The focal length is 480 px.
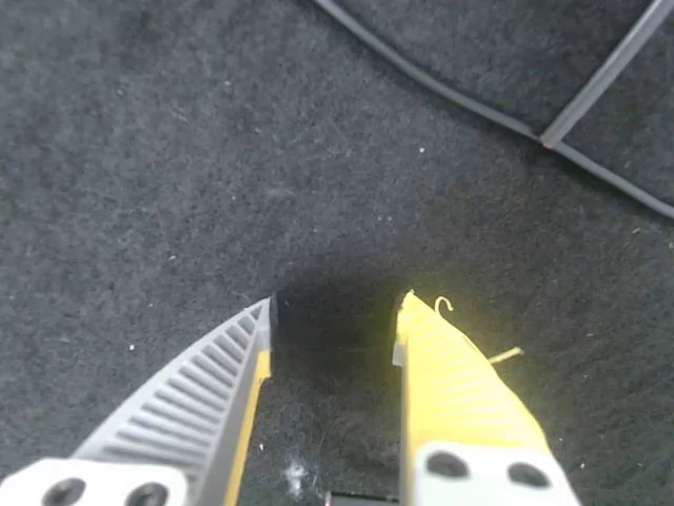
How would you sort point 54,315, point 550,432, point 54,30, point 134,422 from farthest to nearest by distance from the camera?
point 550,432, point 54,315, point 54,30, point 134,422

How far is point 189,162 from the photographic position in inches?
4.32

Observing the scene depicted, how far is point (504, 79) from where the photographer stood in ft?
0.357

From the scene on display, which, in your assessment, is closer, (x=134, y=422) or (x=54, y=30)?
(x=134, y=422)

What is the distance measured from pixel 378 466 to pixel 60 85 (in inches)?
5.06

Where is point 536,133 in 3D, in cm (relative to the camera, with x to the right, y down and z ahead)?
(5.0, -2.6, 11.3)

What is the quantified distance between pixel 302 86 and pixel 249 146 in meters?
0.018

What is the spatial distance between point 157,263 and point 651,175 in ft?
0.404

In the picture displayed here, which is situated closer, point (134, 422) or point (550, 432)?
point (134, 422)

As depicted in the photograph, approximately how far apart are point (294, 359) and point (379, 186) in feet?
0.169

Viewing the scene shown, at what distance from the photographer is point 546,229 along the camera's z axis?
121mm

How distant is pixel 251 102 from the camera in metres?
0.107

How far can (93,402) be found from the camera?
0.128m

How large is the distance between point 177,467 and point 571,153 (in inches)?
4.21

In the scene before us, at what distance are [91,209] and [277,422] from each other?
74 millimetres

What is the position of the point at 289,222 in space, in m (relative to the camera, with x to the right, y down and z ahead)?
(-0.009, -0.005, 0.116)

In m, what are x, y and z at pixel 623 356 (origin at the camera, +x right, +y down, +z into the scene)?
(0.084, 0.031, 0.135)

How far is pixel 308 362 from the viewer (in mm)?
128

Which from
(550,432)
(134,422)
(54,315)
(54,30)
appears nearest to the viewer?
(134,422)

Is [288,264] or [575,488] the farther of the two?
[575,488]

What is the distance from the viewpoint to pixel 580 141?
11.5cm

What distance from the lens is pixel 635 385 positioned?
0.139m

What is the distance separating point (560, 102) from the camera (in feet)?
0.365
